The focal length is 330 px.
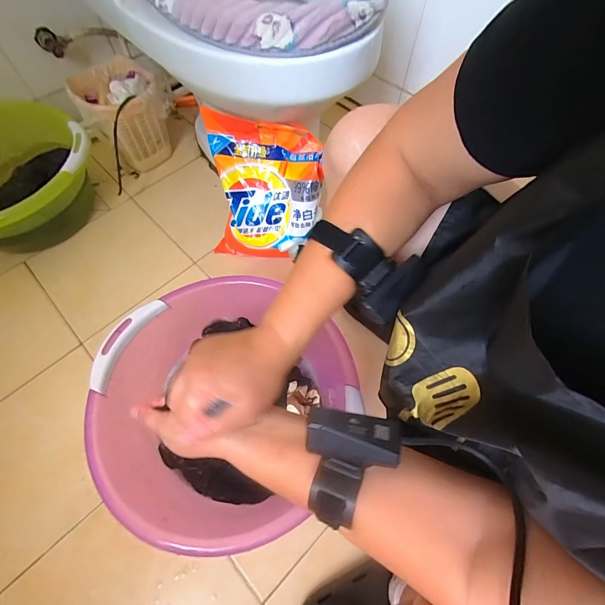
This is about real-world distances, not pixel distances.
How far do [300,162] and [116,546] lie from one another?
0.75 metres

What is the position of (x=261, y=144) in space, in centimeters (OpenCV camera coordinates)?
(-8.9, -33.9, 70.5)

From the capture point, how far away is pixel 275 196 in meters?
0.72

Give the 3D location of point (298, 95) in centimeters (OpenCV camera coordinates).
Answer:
(-0.7, -33.8, 53.9)

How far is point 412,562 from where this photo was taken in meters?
0.22

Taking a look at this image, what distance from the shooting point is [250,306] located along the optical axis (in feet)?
2.06

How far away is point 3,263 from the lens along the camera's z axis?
2.683 ft

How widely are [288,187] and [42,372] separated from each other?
2.133 feet

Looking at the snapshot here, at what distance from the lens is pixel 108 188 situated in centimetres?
95.4

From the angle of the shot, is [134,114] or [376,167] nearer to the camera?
[376,167]

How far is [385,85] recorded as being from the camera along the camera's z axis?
3.090 ft

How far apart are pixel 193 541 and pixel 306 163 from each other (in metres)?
0.62

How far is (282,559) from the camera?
54.8cm

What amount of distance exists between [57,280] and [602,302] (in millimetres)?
969

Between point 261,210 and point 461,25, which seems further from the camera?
point 461,25

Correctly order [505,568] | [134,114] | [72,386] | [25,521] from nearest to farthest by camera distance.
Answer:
[505,568], [25,521], [72,386], [134,114]

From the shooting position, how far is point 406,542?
0.740 ft

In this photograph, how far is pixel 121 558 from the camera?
54.0 centimetres

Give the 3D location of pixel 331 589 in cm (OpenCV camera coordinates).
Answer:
(4.3, 42.6, 48.9)

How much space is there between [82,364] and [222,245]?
40.7 centimetres

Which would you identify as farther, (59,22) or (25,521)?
(59,22)

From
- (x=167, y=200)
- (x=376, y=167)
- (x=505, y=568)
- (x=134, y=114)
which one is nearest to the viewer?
(x=505, y=568)

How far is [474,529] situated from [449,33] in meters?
1.08
